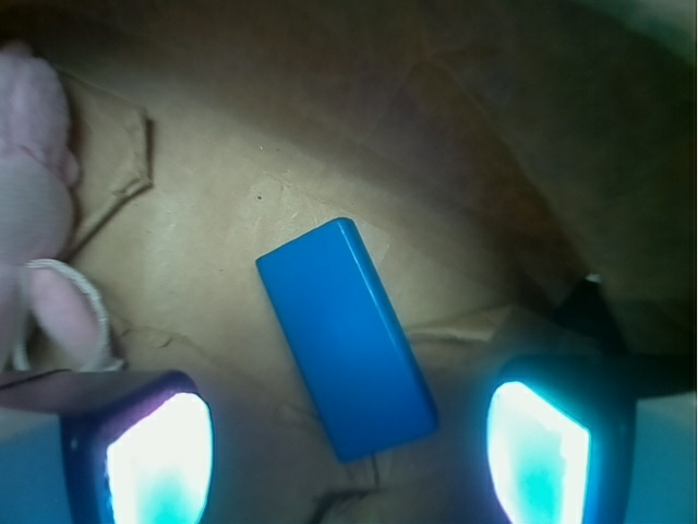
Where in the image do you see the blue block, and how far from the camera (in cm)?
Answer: (347,340), 10 centimeters
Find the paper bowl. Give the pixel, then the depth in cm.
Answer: I'd need a view that shows the paper bowl, and this one doesn't.
